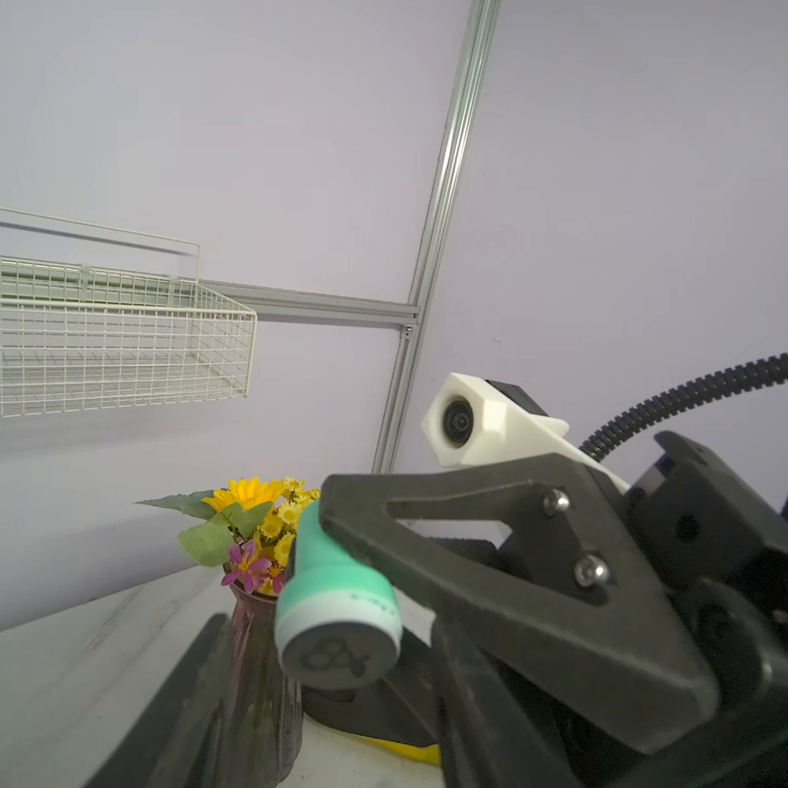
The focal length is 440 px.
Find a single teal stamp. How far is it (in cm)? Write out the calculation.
Position in the image: (335, 601)
Opposite edges: (285, 586), (400, 617)
Span in the image = sqrt((400 - 285)^2 + (617 - 586)^2) = 119 px
True span: about 2.4 cm
Depth = focal length * true span / span in the image = 440 * 2.4 / 119 = 8.9 cm
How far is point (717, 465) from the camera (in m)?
0.113
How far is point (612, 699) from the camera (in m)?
0.084
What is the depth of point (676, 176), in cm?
54.0
